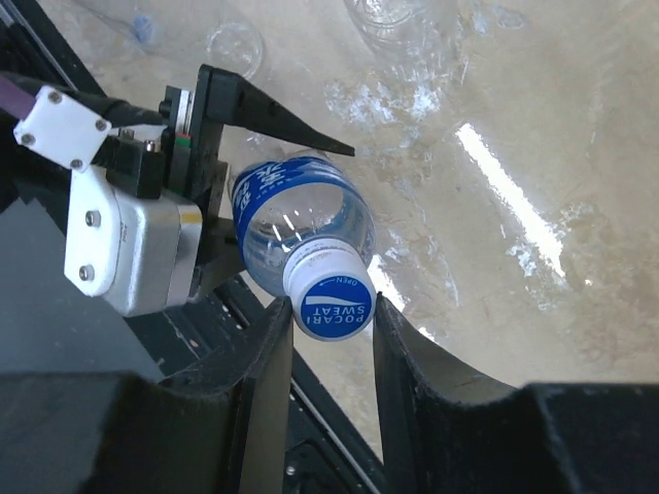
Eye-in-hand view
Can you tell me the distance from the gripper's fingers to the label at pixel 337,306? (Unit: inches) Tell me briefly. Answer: Looks like 0.7 inches.
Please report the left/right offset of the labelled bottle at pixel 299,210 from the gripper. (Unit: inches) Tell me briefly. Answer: Looks like 0.6 inches left.
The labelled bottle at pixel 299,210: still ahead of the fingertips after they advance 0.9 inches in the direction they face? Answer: Yes
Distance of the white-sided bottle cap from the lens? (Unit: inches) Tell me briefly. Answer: It's about 5.1 inches away.
